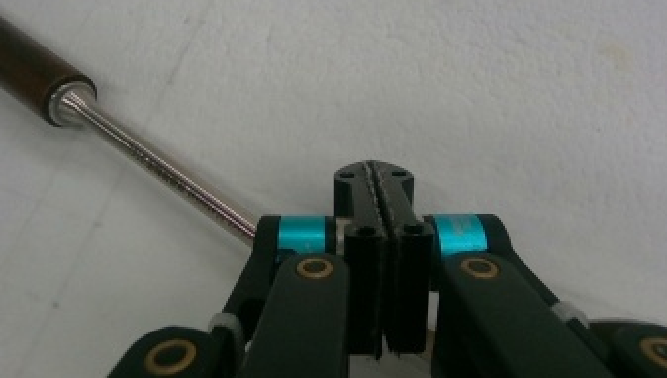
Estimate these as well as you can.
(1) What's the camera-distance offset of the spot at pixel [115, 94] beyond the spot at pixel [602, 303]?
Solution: 2.6 centimetres, approximately.
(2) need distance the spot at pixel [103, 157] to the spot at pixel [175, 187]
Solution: approx 2.7 centimetres
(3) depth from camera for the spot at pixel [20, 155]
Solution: 12.8 centimetres.
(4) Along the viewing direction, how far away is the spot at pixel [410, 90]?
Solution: 12.7 centimetres.
